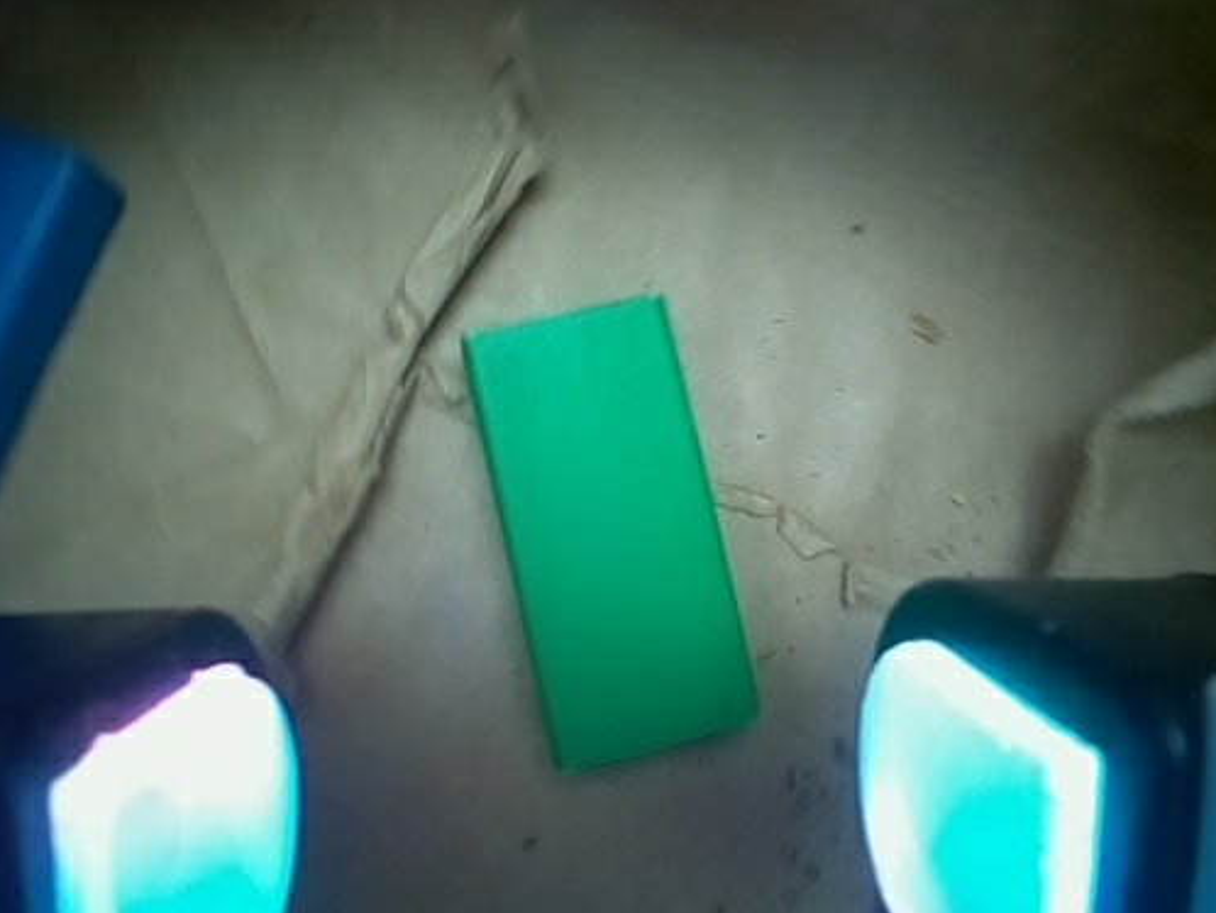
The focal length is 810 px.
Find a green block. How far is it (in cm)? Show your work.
Location: (638, 645)
Edges: (564, 317), (661, 748)
Apparent span = √((661 - 564)² + (748 - 317)²) = 442 px
Physical span ≈ 6.2 cm
Depth = focal length × physical span / apparent span = 810 × 6.2 / 442 = 11.4 cm
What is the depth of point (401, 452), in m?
0.12
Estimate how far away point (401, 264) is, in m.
0.13
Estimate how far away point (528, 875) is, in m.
0.11
